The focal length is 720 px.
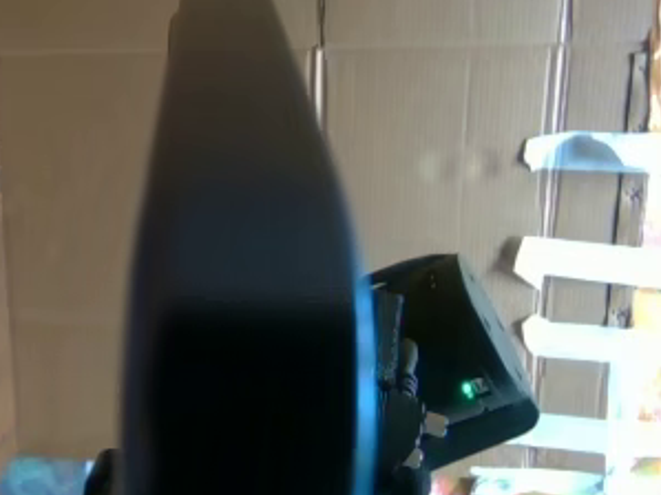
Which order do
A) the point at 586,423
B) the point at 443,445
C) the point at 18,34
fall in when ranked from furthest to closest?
the point at 586,423
the point at 18,34
the point at 443,445

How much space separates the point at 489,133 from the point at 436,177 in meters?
0.087

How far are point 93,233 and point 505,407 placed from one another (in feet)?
2.680

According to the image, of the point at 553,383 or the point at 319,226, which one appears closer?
the point at 319,226

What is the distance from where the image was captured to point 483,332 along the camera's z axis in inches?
10.26

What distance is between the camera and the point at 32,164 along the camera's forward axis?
0.949 metres

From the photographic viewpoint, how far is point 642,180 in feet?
3.394

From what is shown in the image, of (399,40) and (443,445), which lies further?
(399,40)

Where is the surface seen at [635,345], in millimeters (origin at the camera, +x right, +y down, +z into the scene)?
(404, 134, 1081)

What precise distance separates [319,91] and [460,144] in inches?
7.85

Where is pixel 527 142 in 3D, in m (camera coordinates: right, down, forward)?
(0.248, -0.138, 1.011)

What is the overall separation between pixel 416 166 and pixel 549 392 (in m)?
0.371

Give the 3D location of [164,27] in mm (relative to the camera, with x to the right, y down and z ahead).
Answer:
(-222, -295, 936)

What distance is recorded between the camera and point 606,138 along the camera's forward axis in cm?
101.9

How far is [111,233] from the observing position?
0.981 metres

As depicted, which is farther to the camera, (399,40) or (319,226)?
(399,40)

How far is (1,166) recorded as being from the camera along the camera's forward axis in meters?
0.938

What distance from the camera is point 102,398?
3.376 feet

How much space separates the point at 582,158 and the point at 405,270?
0.811 m

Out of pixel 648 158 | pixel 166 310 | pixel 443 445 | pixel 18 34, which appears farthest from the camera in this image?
pixel 648 158

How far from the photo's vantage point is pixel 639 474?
1122mm

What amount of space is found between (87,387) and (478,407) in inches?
34.46

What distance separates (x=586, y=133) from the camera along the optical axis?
101.5 cm
